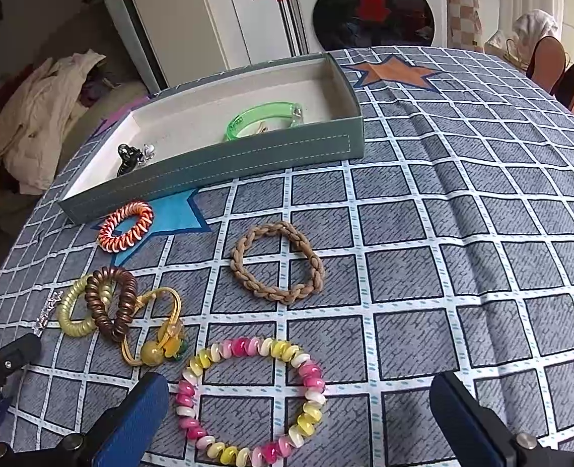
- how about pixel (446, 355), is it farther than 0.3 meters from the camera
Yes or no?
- no
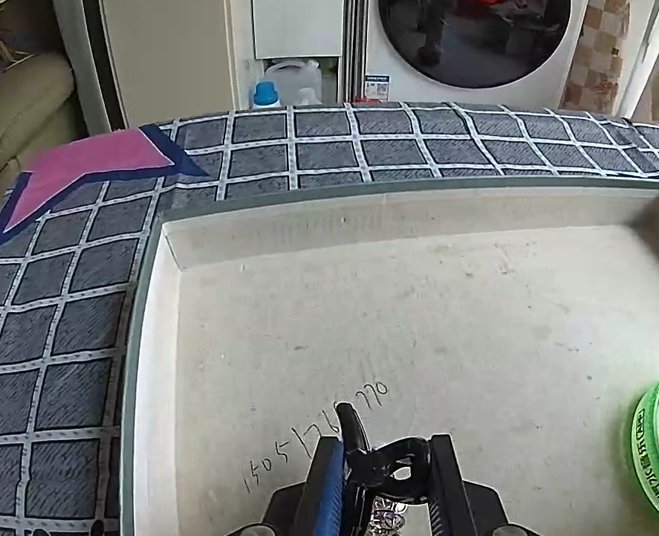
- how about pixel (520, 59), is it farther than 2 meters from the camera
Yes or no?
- no
